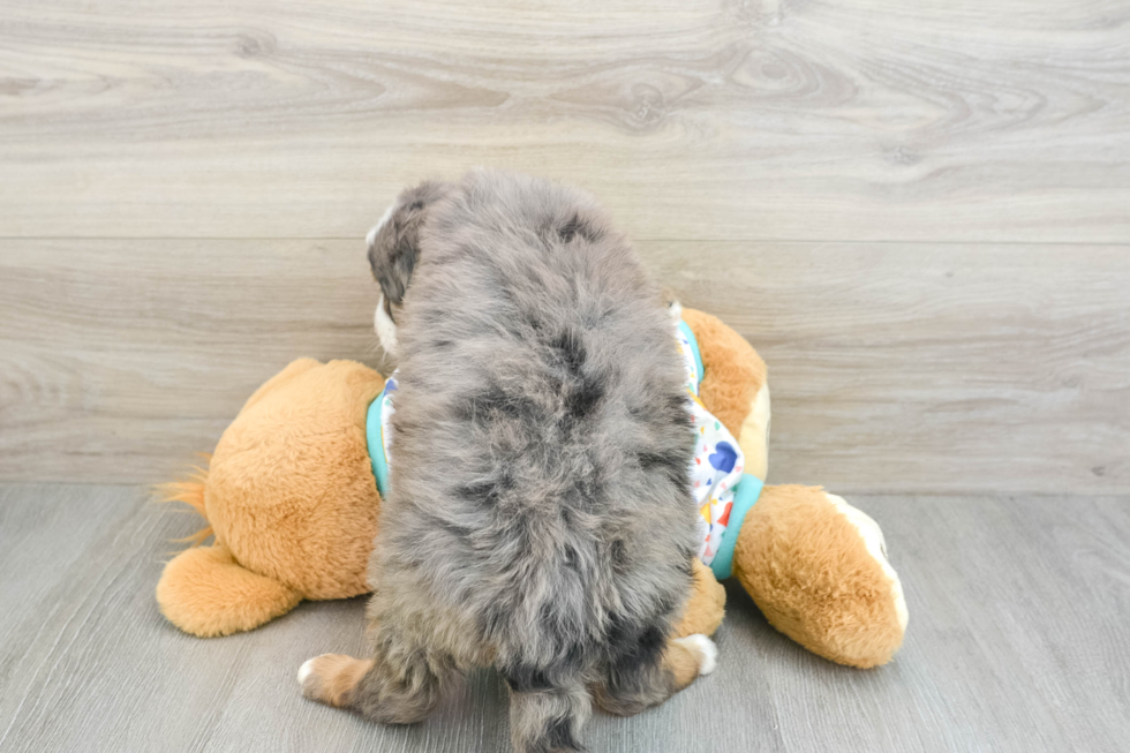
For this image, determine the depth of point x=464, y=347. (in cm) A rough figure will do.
That's 45cm.

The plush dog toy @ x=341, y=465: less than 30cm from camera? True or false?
False.

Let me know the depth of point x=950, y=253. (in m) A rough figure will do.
Approximately 0.64m.

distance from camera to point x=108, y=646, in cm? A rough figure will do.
56cm, roughly.

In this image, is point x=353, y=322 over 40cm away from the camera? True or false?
True.

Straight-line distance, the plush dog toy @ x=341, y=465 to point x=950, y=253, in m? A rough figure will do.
It's about 0.41m.

